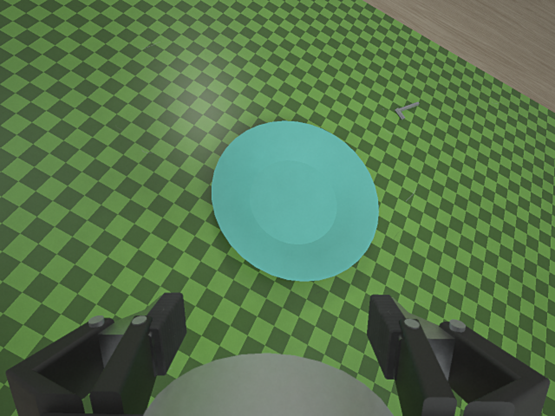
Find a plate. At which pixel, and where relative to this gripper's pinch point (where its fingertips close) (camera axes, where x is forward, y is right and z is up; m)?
(295,201), offset (0.133, 0.017, 0.051)

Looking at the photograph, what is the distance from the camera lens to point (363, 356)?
21.7 cm

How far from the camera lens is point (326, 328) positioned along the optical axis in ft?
0.719

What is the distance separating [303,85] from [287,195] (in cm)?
14.0

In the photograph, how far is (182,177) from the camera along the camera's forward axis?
0.780 ft

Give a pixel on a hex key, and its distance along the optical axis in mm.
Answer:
(403,108), 321 mm

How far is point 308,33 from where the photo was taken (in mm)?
338

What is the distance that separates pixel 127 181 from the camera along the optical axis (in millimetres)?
226

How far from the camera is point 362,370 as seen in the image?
214 millimetres

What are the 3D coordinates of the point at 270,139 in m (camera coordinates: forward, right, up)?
(0.254, -0.006, 0.063)

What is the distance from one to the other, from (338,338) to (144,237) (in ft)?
0.570

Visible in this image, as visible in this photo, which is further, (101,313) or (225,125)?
(225,125)

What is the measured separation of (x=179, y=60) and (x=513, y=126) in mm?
424

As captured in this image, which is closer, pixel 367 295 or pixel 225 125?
pixel 367 295

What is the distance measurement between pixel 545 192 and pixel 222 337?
1.323 ft

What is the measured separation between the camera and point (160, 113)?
0.255 metres

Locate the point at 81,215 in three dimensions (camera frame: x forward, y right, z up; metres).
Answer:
(0.209, -0.151, -0.006)

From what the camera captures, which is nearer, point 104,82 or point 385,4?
point 104,82

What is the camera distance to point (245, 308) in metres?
0.211
